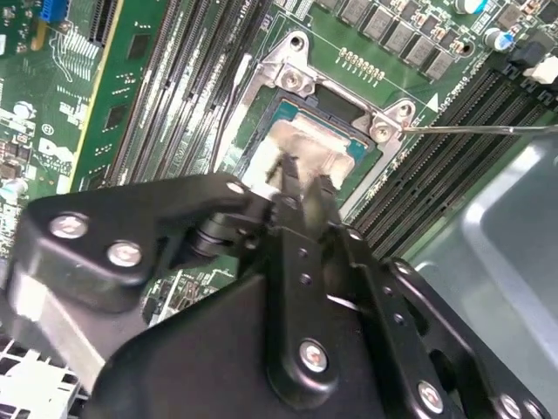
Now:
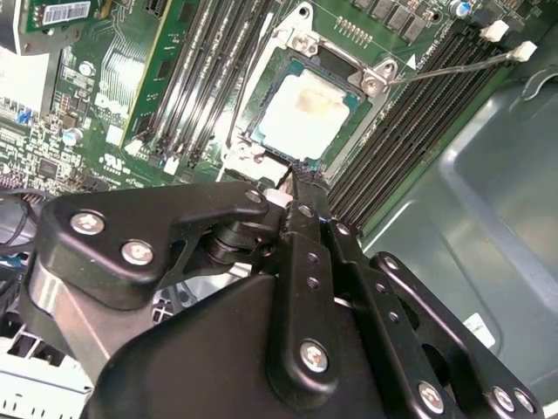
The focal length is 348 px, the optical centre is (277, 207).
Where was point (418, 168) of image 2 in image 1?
[436, 225]
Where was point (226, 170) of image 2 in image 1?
hidden
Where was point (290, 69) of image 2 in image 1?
[280, 112]
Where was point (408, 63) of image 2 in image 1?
[429, 104]
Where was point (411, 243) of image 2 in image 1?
hidden
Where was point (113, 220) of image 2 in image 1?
on the gripper
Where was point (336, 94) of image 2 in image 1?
[338, 143]
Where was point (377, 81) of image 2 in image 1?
[390, 127]
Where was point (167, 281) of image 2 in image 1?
on the gripper
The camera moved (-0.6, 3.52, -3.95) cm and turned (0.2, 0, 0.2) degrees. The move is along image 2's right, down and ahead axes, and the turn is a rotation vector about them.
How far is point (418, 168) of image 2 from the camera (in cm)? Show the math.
Same point in image 1: (436, 225)
Lens distortion: small
Without the rotation = (436, 225) rotated by (-0.2, 0, -0.2) degrees = (436, 226)
Disparity in y = 226 - 168 = 58 px
Pixels from centre = 226 - 207 = 19 px
Depth = (focal length * move down - pixels from centre * move ahead) / disparity = (348 * 3.52 - 19 * (-3.95)) / 58 = (1224.96 - (-75.05)) / 58 = 1300.01 / 58 = 22.4 cm
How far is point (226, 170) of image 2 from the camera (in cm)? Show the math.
Same point in image 1: hidden, so can't triangulate
Depth ~ 22.9 cm
